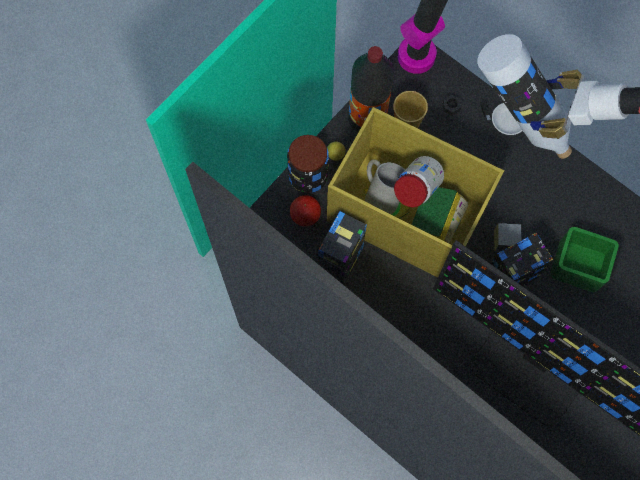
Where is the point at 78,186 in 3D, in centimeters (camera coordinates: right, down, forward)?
(-77.8, -17.2, 312.9)

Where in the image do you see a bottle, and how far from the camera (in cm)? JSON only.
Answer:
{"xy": [369, 86], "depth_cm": 200.9}

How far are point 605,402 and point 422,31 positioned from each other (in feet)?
2.865

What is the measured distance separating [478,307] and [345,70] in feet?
4.933

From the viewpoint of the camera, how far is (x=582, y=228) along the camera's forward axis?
217.1 centimetres

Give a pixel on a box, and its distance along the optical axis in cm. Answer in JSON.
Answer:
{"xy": [342, 246], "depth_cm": 197.9}

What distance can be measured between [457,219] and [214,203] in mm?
590

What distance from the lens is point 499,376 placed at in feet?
6.759

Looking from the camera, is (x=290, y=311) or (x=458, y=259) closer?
(x=458, y=259)

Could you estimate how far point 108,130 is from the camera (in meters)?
3.188

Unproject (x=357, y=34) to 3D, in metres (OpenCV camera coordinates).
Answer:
(0.127, -0.698, 3.299)

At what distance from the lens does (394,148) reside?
213.4 centimetres

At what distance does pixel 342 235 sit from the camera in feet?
6.517

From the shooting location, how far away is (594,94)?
5.768 feet

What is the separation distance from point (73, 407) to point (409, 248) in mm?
1358

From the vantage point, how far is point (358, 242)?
6.593 ft

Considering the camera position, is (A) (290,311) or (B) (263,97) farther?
(B) (263,97)

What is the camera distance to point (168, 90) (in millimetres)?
3233
